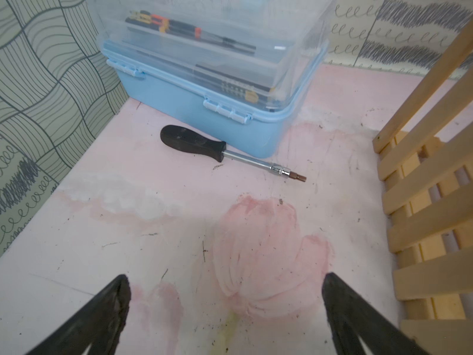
- Is the fingertip distance to the pale blue toolbox near (221,72) shorter than 35 centimeters?
- yep
- How far does the TCP still need to travel forward to reach the level of the screwdriver near (183,139)? A rough figure will do.
- around 17 centimeters
- Please report the left/right offset of the screwdriver near (183,139) from the gripper. A rough figure will do.
- left: 5 centimeters
